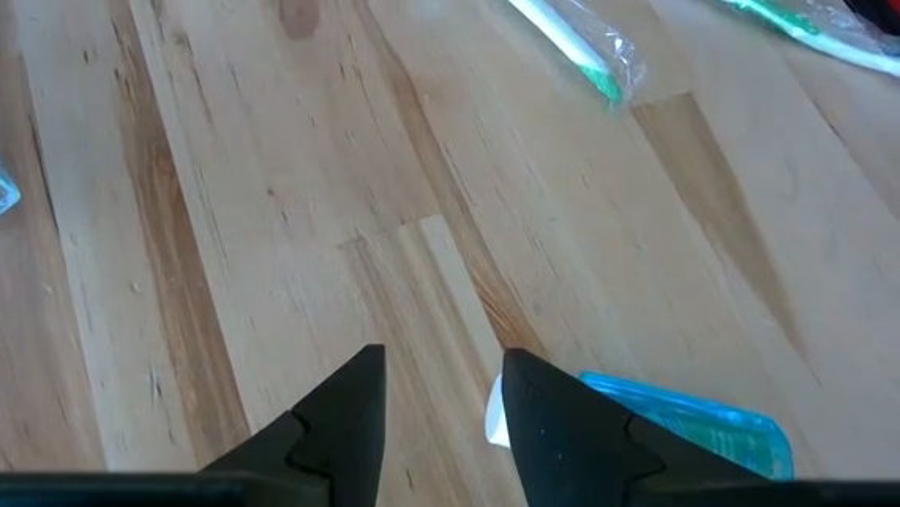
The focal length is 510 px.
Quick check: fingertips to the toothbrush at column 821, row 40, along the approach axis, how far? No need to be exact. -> 0.16 meters.
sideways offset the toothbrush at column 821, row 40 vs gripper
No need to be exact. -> Right by 0.18 meters.
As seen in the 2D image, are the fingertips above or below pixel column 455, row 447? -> Above.
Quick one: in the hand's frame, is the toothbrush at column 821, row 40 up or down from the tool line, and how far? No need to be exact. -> Up by 0.08 meters.
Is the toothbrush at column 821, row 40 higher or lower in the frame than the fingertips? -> Higher.
